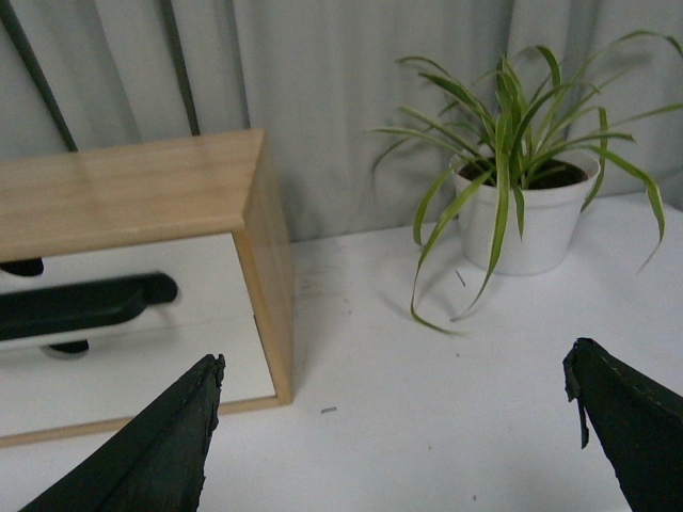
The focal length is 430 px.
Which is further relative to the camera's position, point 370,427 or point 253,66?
point 253,66

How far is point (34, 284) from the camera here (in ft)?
1.050

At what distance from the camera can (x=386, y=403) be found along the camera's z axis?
1.354ft

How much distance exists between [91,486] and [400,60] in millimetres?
585

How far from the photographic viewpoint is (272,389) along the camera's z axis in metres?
0.405

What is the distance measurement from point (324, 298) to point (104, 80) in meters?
0.389

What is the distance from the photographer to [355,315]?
0.533m

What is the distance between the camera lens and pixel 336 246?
26.83 inches

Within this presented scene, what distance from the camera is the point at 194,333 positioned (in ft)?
1.171

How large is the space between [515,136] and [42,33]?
55.7cm

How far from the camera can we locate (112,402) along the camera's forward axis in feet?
1.295

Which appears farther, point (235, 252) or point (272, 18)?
point (272, 18)

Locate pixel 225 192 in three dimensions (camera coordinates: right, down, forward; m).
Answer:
(-0.095, -0.056, 0.347)

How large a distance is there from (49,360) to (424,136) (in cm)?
47.3

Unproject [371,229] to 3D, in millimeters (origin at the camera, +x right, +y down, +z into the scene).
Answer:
(50, -52, 708)

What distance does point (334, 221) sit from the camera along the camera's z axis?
0.689 m

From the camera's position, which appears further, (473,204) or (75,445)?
(473,204)

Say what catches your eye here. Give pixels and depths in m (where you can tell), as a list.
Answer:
- leafy plant (512, 118)
- white pot (546, 232): 0.518 m
